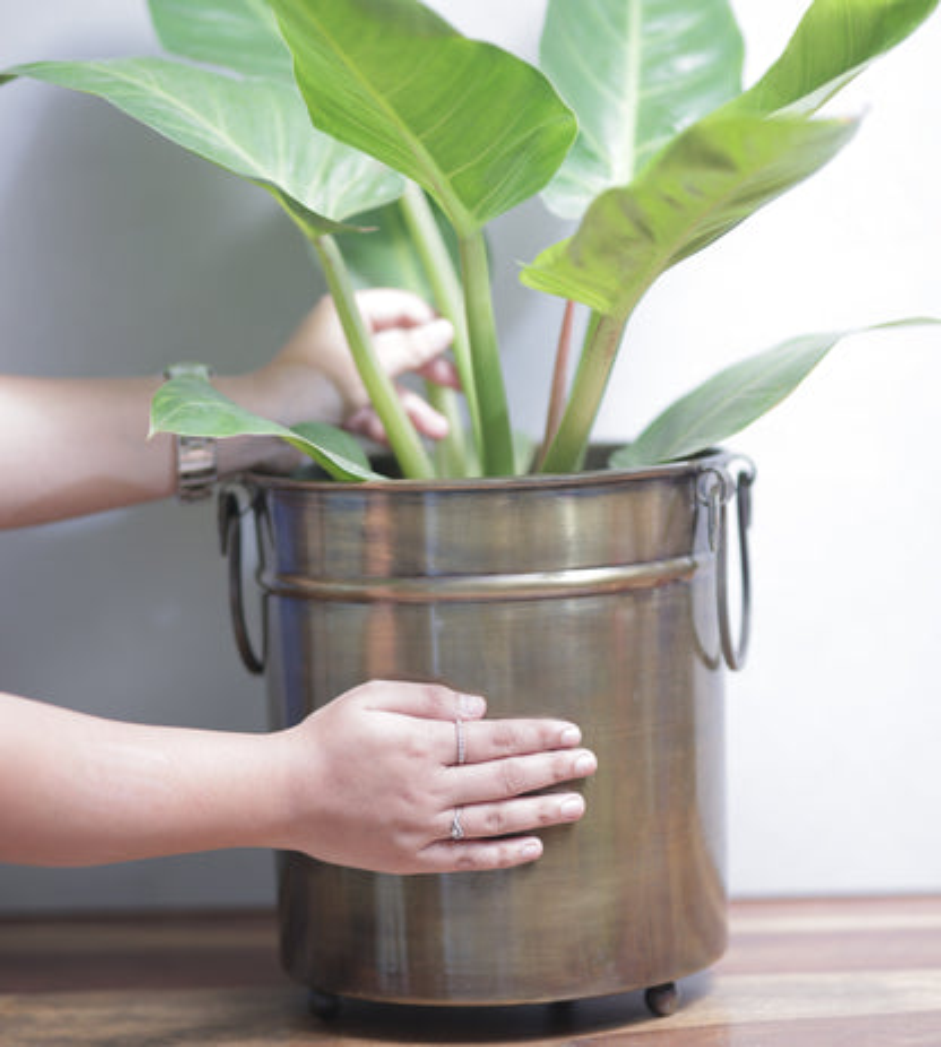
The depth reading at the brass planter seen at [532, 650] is 116.6 centimetres.
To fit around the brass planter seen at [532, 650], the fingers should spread 26.2 centimetres.
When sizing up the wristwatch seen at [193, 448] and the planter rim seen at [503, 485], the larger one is the planter rim.
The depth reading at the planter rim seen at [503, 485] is 115.2 centimetres.
